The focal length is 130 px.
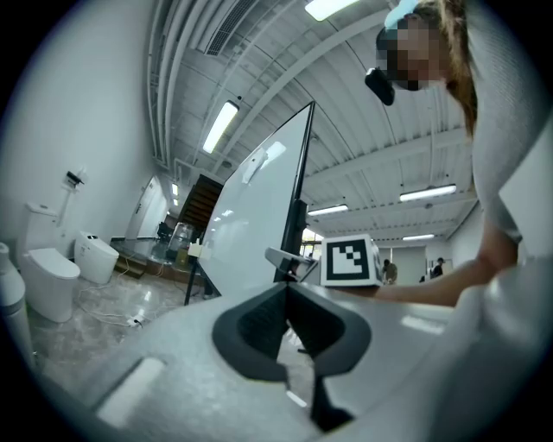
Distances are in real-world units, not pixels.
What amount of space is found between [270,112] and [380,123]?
1.452 meters

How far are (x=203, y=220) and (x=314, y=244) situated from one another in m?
3.764

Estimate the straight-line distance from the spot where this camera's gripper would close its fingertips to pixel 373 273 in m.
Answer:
0.101

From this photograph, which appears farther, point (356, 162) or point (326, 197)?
point (326, 197)

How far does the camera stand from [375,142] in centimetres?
146.1

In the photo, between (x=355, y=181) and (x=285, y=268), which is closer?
(x=285, y=268)

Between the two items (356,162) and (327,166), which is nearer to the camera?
(356,162)

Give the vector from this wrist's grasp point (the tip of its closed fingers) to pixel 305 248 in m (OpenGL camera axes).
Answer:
(0.885, -0.964, -4.399)

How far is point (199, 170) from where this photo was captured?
2691mm

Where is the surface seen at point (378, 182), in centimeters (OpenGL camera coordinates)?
(194.9, 73.3, -217.1)

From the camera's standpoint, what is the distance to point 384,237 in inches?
164.31

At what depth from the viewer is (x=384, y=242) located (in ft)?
14.003

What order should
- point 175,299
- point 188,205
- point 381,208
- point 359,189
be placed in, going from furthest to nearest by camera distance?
point 188,205 > point 381,208 > point 359,189 > point 175,299

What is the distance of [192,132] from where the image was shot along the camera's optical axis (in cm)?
188.7

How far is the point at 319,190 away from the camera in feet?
9.699

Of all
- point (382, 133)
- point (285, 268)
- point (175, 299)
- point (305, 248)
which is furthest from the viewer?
point (305, 248)

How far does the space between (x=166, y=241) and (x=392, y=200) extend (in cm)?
846.8

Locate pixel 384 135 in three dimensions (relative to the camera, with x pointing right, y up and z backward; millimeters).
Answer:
(1415, 1155, -1309)

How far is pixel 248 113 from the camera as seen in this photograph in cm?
140.9

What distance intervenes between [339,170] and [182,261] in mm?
3802

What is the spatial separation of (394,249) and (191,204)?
731.0 centimetres

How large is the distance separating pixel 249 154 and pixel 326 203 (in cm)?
230.4

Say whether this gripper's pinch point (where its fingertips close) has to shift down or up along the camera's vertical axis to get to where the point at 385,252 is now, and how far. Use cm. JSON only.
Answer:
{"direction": "down", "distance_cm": 125.1}

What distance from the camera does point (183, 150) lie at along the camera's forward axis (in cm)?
237.6

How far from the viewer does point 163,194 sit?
3.937m

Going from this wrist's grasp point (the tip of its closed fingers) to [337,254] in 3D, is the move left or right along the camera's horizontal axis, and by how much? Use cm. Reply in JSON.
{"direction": "right", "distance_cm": 6.7}

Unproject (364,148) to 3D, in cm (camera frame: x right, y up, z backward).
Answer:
(127.3, 107.6, -163.8)
